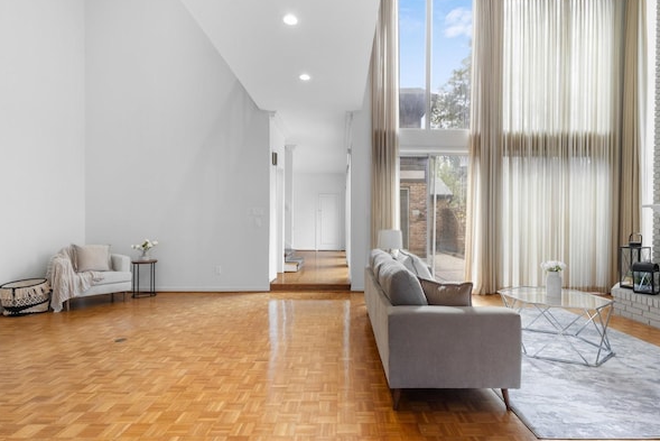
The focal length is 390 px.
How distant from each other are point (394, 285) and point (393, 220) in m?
3.80

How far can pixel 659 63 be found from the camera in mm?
5038

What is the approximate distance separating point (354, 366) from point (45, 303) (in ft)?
14.6

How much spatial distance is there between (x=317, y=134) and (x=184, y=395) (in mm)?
6357

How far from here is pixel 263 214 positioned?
6500mm

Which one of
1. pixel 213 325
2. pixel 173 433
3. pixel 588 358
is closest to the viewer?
pixel 173 433

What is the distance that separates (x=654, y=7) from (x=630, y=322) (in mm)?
5018

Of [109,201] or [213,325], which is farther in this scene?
[109,201]

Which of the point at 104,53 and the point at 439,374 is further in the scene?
the point at 104,53

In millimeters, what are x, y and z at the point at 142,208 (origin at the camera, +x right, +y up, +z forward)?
(-3103, 204, 6528)

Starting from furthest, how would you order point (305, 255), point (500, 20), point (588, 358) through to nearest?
point (305, 255) → point (500, 20) → point (588, 358)

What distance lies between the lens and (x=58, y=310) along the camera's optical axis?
5212 mm

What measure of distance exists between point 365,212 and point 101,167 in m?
4.45

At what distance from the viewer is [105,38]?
656 cm

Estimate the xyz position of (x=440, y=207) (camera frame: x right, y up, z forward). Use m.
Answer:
(1.92, 0.23, 6.69)

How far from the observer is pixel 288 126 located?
298 inches

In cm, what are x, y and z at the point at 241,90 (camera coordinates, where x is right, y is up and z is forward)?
(-147, 216, 653)

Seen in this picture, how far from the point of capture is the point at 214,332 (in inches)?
164

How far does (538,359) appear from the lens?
3296mm

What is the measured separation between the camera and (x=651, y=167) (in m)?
6.12

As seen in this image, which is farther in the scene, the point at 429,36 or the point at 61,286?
the point at 429,36

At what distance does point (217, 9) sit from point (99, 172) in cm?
430

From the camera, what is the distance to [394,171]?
643cm
